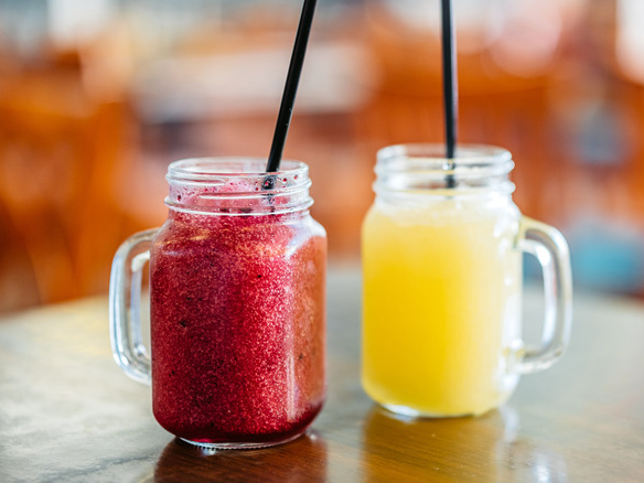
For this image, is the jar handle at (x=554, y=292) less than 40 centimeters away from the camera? no
